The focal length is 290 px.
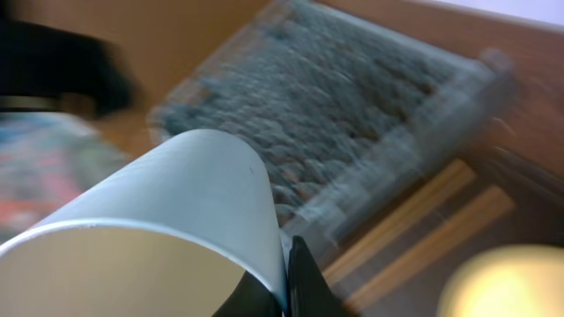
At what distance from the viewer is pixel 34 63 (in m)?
0.20

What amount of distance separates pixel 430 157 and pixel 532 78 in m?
0.20

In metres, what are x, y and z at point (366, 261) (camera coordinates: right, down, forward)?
(0.114, 0.137, 0.376)

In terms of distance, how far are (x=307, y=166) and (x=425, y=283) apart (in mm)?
247

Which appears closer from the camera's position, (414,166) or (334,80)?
(414,166)

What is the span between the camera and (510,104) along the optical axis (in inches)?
15.50

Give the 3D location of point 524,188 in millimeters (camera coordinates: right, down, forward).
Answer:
(287, 37, 332)

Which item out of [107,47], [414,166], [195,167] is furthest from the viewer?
[414,166]

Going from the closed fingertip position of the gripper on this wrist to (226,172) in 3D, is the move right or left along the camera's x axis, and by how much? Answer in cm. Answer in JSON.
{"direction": "left", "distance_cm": 1.8}

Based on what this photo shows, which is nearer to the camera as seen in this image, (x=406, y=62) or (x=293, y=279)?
(x=293, y=279)

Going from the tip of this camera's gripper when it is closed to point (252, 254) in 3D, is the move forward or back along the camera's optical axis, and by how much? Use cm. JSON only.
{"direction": "back", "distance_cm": 3.0}

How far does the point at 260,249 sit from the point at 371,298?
340 millimetres

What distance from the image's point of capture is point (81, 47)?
21.1cm

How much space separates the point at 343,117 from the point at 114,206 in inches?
19.37

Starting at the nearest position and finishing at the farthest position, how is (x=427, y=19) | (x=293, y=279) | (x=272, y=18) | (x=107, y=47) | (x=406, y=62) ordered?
(x=293, y=279), (x=107, y=47), (x=406, y=62), (x=427, y=19), (x=272, y=18)

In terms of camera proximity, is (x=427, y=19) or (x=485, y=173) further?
(x=427, y=19)

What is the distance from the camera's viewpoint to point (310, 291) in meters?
0.06

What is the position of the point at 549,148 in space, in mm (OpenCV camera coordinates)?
(329, -11, 345)

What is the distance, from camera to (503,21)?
47.8 cm

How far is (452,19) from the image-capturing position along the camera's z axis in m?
0.54

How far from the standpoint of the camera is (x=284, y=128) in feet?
1.93

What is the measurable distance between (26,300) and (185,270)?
4.9 cm

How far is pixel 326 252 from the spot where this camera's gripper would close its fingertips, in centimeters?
30.2

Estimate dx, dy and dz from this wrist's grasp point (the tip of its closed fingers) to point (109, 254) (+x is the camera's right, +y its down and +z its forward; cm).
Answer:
(-6.0, 0.0, 0.6)

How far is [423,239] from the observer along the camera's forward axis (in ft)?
1.17

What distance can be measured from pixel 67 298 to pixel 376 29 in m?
0.65

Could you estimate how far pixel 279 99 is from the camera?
25.45 inches
